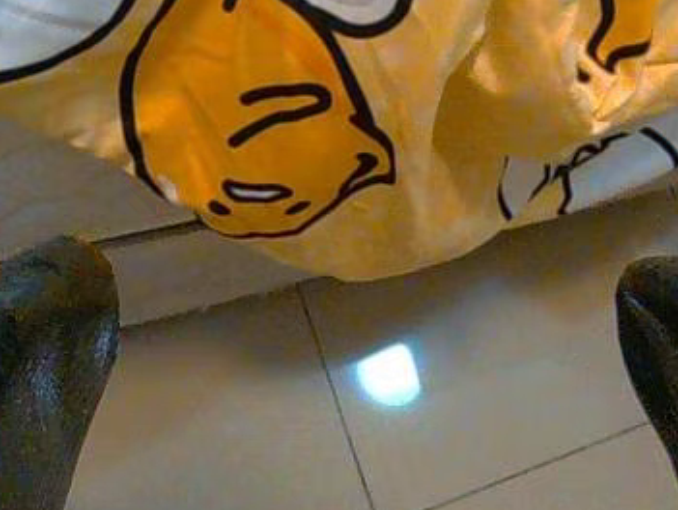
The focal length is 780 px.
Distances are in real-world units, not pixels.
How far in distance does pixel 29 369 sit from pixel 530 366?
2.825 feet

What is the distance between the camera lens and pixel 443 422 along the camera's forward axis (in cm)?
84.3

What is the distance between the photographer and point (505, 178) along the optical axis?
1.765 feet

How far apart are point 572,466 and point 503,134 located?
0.589 meters

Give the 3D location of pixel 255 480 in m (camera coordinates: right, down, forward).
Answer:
(-0.081, 0.217, 0.766)

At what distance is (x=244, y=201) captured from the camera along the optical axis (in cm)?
37.3

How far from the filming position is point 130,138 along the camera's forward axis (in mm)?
346

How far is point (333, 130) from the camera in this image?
33.8 centimetres

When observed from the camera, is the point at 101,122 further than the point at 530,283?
No

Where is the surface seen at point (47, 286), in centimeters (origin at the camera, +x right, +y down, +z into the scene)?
(-3.2, 0.3, 8.4)

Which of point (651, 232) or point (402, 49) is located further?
point (651, 232)

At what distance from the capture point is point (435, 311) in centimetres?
87.2

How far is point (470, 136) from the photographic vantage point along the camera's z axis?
0.407 meters

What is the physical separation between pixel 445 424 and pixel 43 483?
0.792 metres

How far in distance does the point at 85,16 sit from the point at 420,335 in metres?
0.634

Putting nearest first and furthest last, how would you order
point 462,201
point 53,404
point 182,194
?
point 53,404 → point 182,194 → point 462,201

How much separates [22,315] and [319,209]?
30.9 cm

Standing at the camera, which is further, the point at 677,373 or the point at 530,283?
the point at 530,283

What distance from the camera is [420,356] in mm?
853

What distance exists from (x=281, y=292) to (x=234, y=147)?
47.9cm

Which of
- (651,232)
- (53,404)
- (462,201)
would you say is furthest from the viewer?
(651,232)

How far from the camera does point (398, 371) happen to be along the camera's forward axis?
2.759ft

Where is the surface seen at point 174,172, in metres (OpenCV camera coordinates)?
(-0.077, -0.038, 0.360)
